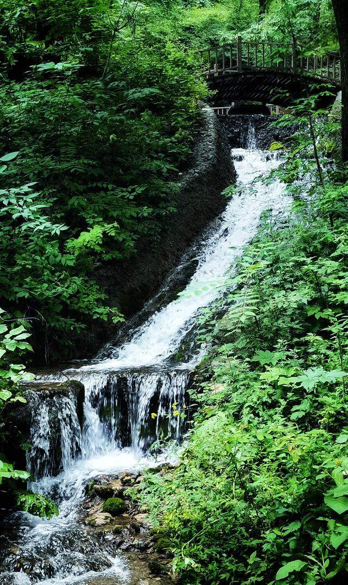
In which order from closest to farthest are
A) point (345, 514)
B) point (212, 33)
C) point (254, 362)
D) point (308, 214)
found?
point (345, 514) → point (254, 362) → point (308, 214) → point (212, 33)

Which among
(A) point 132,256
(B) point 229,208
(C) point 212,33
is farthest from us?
(C) point 212,33

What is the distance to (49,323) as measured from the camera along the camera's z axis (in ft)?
23.4

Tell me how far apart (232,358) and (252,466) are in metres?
1.60

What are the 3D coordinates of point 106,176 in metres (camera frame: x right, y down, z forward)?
(-1.27, -2.18, 9.02)

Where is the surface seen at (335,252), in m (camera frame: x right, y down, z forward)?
(1.79, -0.44, 5.32)

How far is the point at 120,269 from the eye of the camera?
9016mm

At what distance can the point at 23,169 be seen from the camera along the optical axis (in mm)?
7859

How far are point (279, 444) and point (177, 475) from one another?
1035 mm

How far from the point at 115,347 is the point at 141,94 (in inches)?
174

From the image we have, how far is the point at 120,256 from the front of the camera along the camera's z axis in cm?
840

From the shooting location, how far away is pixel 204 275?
9.55 meters

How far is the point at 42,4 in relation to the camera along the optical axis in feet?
31.7

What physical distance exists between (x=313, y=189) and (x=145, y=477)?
15.4 feet

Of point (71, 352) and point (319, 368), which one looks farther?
point (71, 352)

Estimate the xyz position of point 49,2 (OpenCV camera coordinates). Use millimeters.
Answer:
(-2481, -5773, 9555)

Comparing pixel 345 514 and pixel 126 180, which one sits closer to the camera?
pixel 345 514

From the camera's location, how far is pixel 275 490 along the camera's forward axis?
3328mm

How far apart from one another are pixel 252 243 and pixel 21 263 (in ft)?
12.4

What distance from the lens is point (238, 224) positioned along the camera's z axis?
433 inches

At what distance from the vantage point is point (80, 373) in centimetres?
681

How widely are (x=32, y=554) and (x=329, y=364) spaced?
3.15m

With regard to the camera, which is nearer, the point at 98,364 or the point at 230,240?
the point at 98,364
